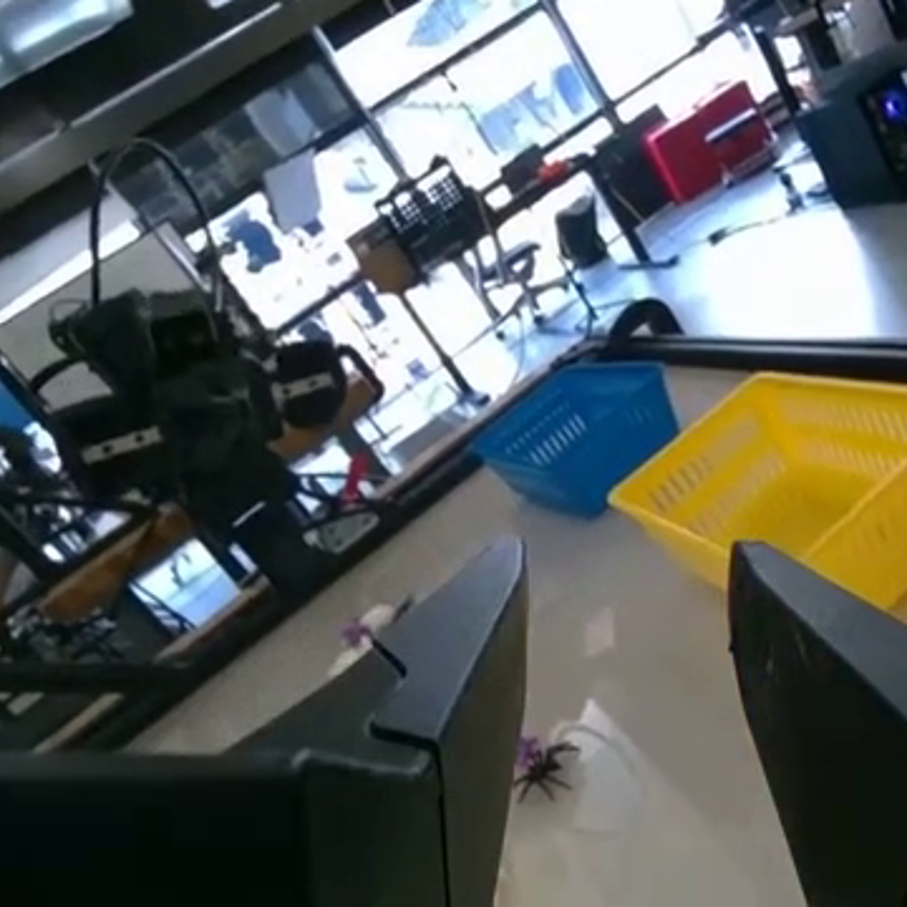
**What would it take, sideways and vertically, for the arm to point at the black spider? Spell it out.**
two centimetres left, nineteen centimetres down

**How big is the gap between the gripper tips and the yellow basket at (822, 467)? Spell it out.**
thirty-five centimetres

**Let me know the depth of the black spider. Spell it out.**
thirty-six centimetres

